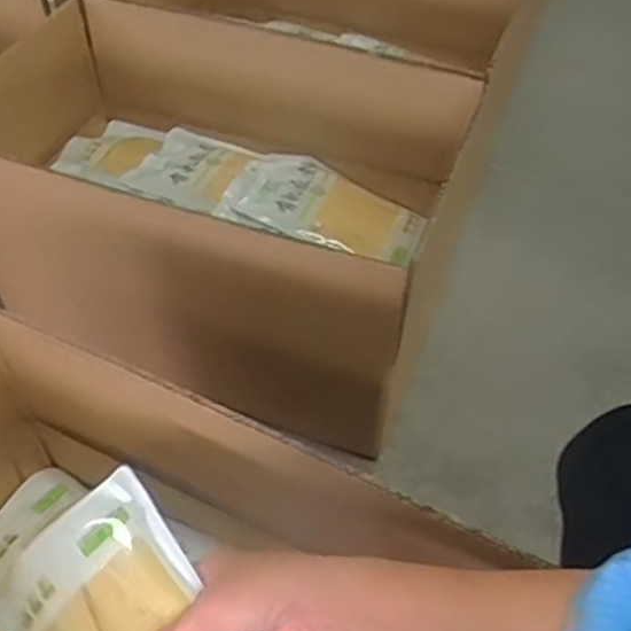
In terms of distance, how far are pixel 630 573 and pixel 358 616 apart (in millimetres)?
148

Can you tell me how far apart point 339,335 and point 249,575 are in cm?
34.7

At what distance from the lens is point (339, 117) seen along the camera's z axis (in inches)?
38.30

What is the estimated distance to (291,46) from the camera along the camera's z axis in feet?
3.035

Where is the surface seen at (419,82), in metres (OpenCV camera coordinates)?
(0.120, -0.270, 0.867)

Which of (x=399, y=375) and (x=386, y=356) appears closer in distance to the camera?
(x=386, y=356)

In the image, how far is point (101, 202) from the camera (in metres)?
0.756

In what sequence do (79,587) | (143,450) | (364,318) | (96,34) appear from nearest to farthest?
(79,587) → (143,450) → (364,318) → (96,34)

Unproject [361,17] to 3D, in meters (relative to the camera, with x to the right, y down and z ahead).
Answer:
(0.080, -0.514, 1.294)

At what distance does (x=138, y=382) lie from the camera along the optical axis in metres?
0.567

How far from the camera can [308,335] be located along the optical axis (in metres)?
0.782

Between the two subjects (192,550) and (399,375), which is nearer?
(192,550)

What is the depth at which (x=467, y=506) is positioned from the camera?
86.6cm

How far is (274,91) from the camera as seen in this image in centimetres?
99.4

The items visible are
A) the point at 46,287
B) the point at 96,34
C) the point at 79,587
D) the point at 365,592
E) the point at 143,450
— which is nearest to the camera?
the point at 365,592

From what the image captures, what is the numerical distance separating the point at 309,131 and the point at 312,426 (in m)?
0.401

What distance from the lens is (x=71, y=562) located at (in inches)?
20.52

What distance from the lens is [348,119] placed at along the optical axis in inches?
38.12

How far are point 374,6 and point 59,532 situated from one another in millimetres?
1019

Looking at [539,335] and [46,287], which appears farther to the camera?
[539,335]

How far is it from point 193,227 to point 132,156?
1.078 ft

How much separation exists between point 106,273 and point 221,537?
1.070 ft

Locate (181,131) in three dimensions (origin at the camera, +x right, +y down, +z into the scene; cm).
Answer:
(-18.6, -25.6, 103.4)
